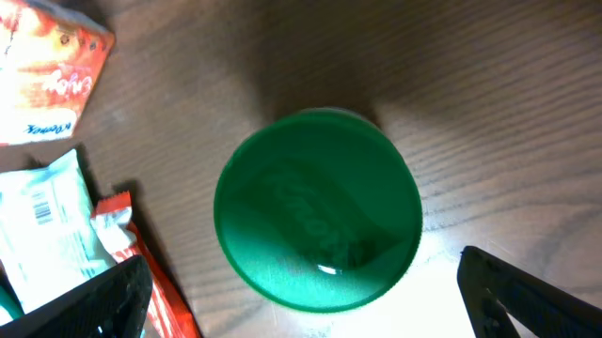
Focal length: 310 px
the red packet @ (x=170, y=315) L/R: left
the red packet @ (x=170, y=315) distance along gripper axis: 2.7 in
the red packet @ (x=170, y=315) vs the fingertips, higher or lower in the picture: lower
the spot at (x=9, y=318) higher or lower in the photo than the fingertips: lower
